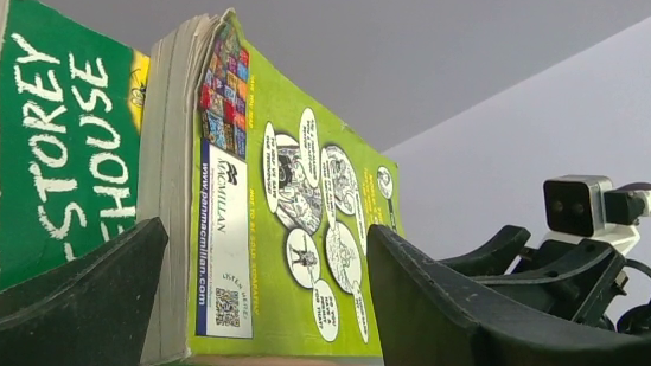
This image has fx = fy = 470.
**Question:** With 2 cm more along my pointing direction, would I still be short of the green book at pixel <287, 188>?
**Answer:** yes

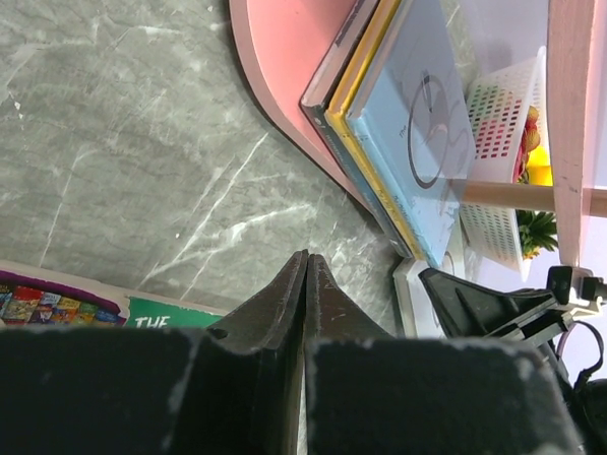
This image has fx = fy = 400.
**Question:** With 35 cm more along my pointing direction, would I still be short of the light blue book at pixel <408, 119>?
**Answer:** no

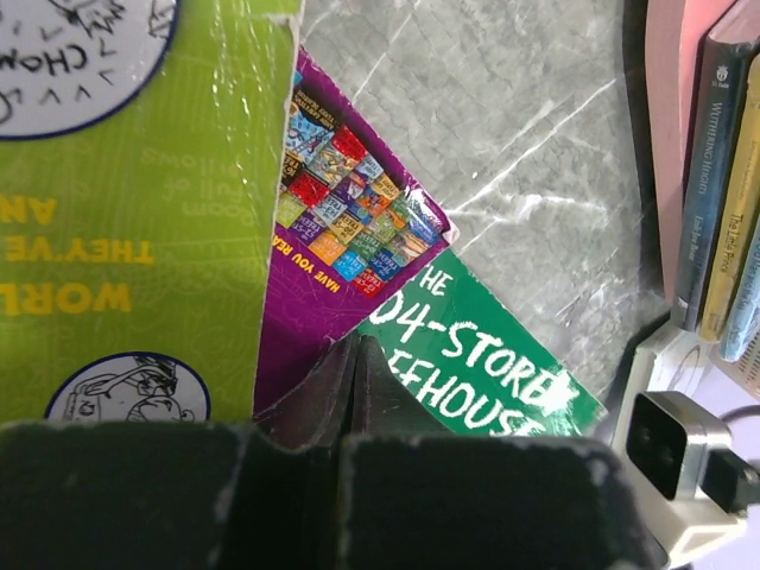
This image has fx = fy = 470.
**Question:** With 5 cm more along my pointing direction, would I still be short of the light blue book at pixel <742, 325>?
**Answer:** yes

